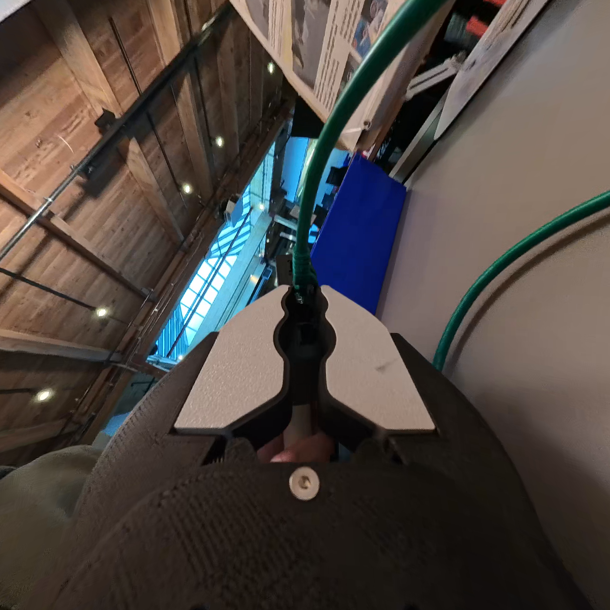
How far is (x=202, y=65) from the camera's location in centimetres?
387.0

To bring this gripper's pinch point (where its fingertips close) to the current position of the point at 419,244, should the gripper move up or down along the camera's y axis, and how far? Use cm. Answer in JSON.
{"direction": "up", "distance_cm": 5.9}

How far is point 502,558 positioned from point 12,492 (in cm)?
40.7

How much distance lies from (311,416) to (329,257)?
0.189 metres

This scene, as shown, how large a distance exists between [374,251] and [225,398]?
321 mm

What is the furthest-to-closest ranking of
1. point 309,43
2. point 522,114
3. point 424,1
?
point 309,43
point 522,114
point 424,1

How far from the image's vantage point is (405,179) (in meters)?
0.476

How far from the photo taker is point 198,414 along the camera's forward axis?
0.218 ft

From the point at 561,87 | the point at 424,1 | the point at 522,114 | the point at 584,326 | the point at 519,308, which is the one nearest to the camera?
the point at 424,1

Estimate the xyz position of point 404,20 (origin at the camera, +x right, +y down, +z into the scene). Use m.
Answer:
(0.022, -0.064, 0.058)

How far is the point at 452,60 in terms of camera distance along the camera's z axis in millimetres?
369

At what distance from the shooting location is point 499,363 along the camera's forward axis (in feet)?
0.413

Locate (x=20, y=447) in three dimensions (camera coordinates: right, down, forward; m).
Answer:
(-3.965, 1.984, 3.571)

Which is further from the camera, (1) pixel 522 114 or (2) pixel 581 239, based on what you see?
(1) pixel 522 114

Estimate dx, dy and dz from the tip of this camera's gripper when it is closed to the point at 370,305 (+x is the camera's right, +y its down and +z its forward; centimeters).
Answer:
(8.1, 0.9, 17.6)

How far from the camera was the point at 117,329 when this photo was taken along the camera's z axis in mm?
4744

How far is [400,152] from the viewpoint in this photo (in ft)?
6.073

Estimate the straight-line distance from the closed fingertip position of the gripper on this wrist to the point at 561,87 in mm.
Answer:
219

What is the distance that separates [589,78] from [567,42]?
0.229 ft

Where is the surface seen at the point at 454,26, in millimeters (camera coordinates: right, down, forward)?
(771, -1437, 1322)

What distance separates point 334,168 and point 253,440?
15.117 feet

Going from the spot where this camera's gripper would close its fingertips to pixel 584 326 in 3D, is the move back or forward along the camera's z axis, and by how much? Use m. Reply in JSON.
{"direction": "back", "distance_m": 0.046}

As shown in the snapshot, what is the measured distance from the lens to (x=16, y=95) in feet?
6.739

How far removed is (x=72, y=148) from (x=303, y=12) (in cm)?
353.0

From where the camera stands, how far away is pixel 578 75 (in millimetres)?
160

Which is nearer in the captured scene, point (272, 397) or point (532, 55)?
point (272, 397)
